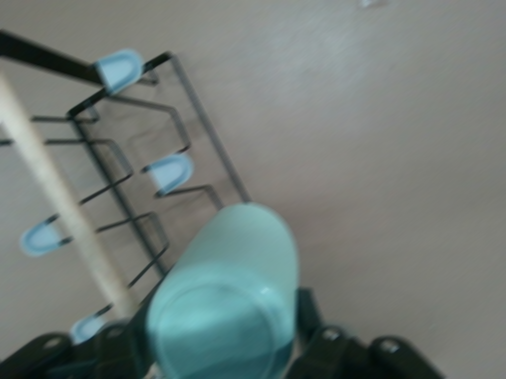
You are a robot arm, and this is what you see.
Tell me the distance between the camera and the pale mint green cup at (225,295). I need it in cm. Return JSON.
{"result_cm": 11.1}
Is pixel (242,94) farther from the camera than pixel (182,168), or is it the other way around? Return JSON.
{"result": "pixel (242,94)"}
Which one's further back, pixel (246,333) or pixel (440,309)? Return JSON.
{"result": "pixel (440,309)"}
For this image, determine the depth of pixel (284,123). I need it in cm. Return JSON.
{"result_cm": 32.2}
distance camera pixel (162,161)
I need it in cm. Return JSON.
{"result_cm": 18.6}
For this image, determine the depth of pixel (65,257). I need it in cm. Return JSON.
{"result_cm": 36.9}
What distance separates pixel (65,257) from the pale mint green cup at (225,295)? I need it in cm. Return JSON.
{"result_cm": 34.2}
